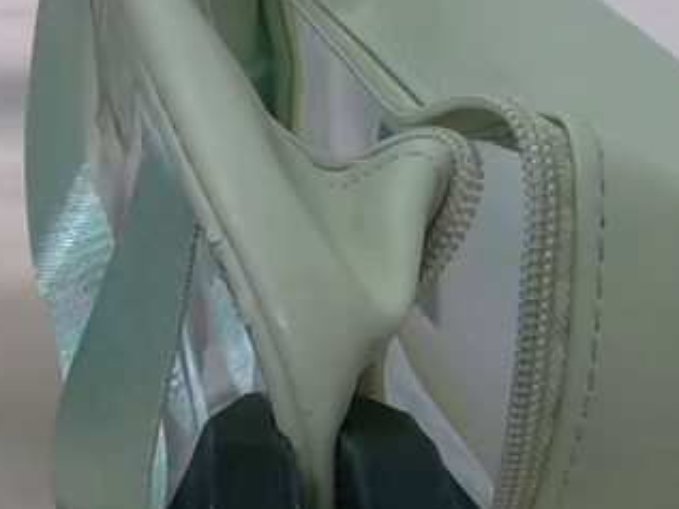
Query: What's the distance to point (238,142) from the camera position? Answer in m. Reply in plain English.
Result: Point (238,142) appears at a camera distance of 0.097 metres.
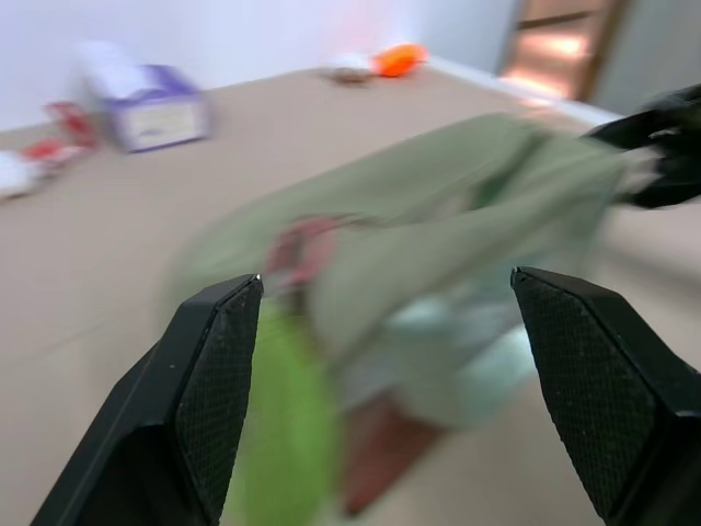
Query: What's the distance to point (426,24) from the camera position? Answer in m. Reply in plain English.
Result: Point (426,24) appears at a camera distance of 0.842 metres.
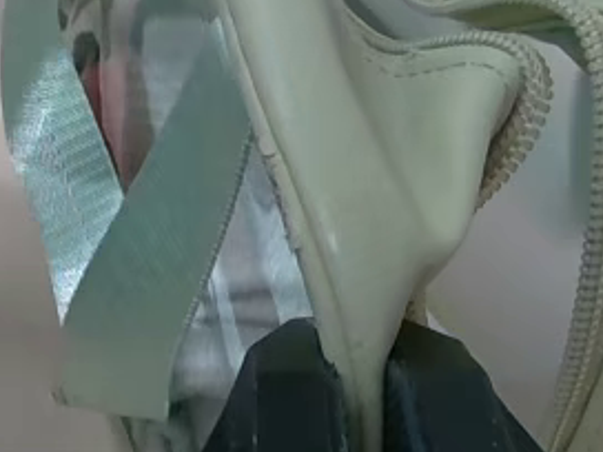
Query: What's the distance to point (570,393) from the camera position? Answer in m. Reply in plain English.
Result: Point (570,393) appears at a camera distance of 0.115 metres.
